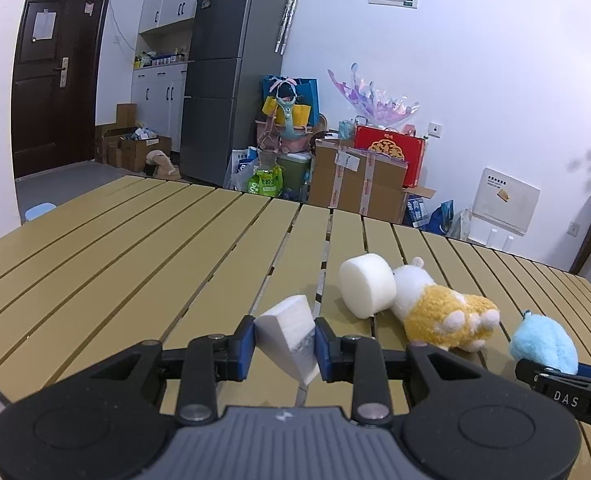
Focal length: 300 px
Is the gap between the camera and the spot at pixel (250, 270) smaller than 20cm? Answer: No
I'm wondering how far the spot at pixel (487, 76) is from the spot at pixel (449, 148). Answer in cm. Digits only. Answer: 60.5
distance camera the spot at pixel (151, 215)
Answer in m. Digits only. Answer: 0.455
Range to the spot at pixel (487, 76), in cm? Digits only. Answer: 149.4
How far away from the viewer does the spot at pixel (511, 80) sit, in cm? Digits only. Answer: 140.9
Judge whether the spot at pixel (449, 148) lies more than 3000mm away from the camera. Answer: No
